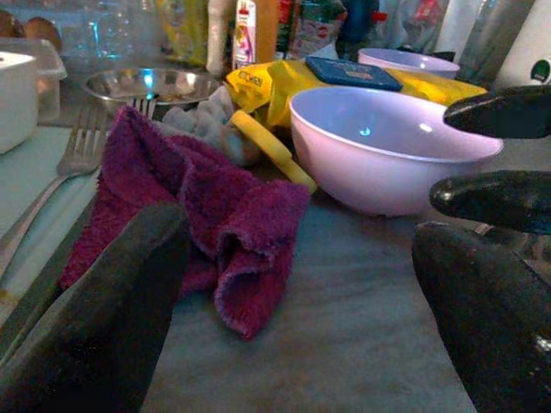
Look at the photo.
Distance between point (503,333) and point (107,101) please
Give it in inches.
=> 13.3 in
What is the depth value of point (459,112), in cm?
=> 15.4 cm
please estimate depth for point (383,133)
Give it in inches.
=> 11.1 in
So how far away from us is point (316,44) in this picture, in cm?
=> 47.7 cm
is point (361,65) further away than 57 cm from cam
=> nope
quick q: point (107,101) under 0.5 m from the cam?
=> yep
